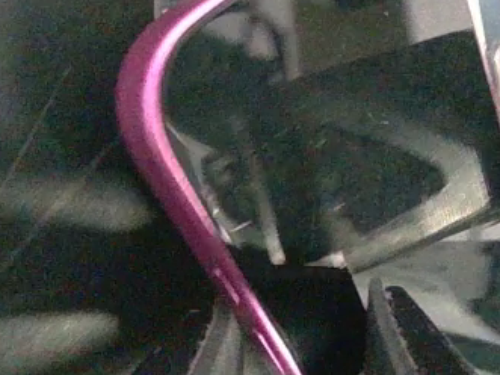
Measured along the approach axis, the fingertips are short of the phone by 0.01 m.
